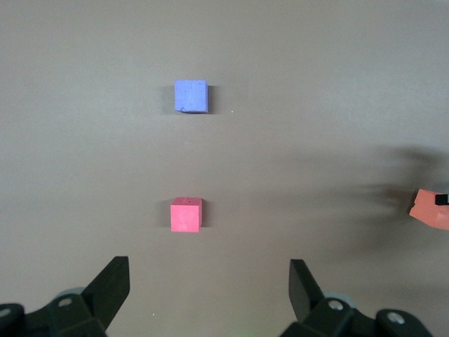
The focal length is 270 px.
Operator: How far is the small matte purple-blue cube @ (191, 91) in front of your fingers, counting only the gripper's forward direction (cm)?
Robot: Around 38.5 centimeters.
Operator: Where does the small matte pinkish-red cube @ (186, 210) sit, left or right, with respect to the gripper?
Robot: Left.
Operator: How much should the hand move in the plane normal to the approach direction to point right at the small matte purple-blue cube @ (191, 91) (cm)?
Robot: 6.0 centimeters left and 18.5 centimeters up.
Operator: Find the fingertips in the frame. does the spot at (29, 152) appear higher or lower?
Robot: Higher.
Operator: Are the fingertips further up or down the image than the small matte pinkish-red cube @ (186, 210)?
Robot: Down.
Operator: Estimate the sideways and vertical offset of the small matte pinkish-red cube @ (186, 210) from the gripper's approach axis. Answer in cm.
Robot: 7.5 centimeters left and 5.5 centimeters down.
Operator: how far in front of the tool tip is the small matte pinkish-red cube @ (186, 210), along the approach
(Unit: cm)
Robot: Around 40.4 centimeters.
